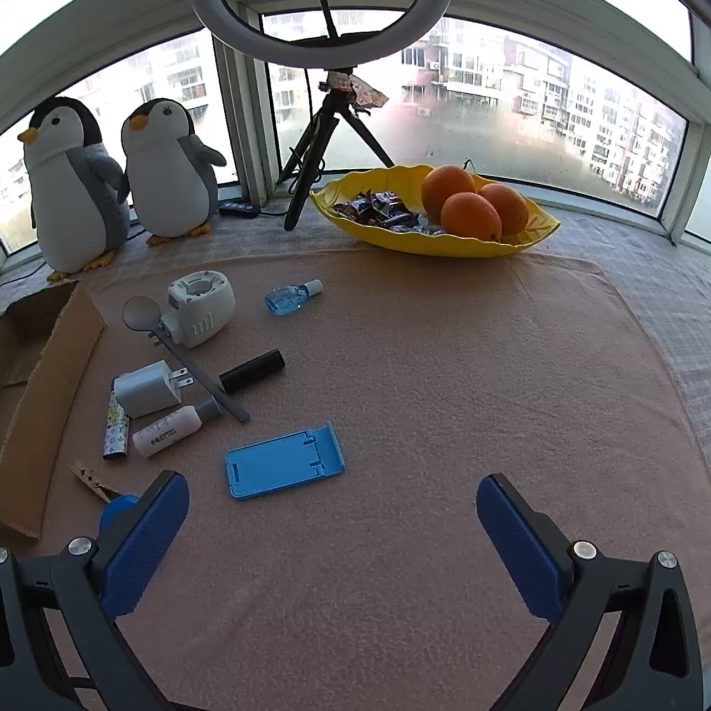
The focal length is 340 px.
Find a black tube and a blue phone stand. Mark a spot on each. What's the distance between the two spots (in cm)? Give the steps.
Black tube: at (255, 366), depth ≈ 26.0 cm
Blue phone stand: at (285, 460), depth ≈ 22.3 cm
Offset in the image plane ≈ 7.0 cm
Depth offset = 26.0 - 22.3 = 3.7 cm
Straight-line distance = √(offset in the image plane² + depth offset²) = √(7.0² + 3.7²) = 7.9 cm
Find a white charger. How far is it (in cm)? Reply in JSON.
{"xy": [146, 386], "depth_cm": 23.2}
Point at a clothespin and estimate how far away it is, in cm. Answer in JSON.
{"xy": [94, 480], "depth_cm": 20.7}
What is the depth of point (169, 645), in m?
0.147
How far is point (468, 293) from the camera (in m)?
0.319
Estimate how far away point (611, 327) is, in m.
0.285
